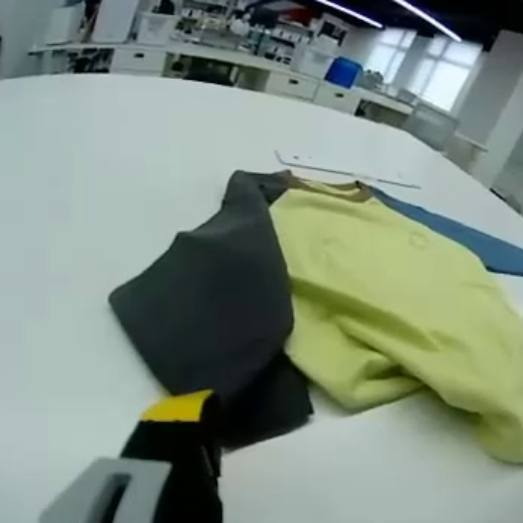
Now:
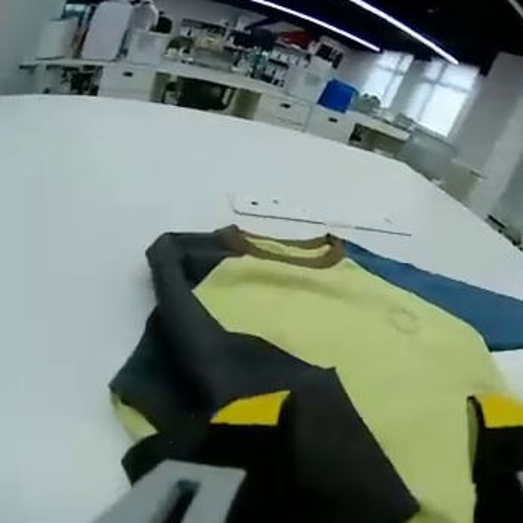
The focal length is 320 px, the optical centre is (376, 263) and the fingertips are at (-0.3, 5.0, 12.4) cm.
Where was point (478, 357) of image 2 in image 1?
[477, 271]
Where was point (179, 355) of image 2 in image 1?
[252, 254]
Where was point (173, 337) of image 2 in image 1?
[249, 240]
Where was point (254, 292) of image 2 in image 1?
[309, 213]
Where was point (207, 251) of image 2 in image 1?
[273, 184]
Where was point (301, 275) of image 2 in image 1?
[342, 205]
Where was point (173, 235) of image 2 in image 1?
[244, 172]
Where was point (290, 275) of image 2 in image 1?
[335, 204]
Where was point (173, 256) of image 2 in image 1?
[252, 183]
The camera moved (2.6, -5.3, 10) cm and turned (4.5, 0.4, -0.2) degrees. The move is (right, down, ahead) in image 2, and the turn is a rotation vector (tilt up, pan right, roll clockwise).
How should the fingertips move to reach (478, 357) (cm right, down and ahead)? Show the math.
Same point in image 1: (477, 271)
Lens distortion: too large to triangulate
Estimated depth ≈ 29.7 cm
Right of the camera ≈ 10.1 cm
Down from the camera ≈ 9.4 cm
From the fingertips = (right, down, depth) - fingertips = (10.1, 9.4, 29.7) - (-0.3, 5.0, 12.4) = (10.4, 4.4, 17.3) cm
Between the fingers? no
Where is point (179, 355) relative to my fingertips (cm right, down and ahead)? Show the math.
Same point in image 1: (252, 254)
Lens distortion: too large to triangulate
Estimated depth ≈ 15.3 cm
Right of the camera ≈ -11.4 cm
Down from the camera ≈ 5.3 cm
From the fingertips = (right, down, depth) - fingertips = (-11.4, 5.3, 15.3) - (-0.3, 5.0, 12.4) = (-11.1, 0.3, 2.9) cm
Between the fingers? no
